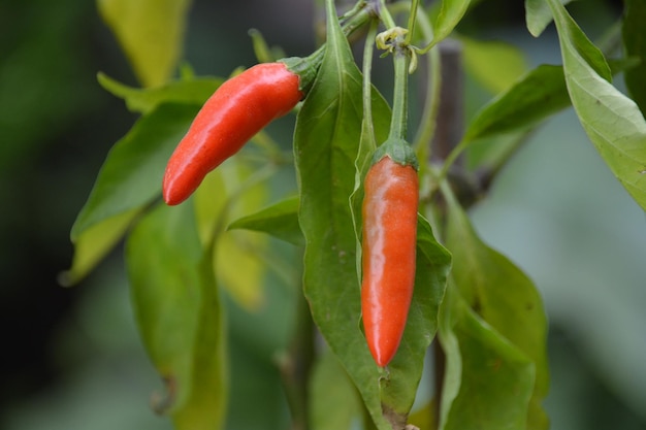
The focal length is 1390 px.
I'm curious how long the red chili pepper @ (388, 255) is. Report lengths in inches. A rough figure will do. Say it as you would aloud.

Two inches.

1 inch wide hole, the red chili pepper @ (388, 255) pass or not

Yes.

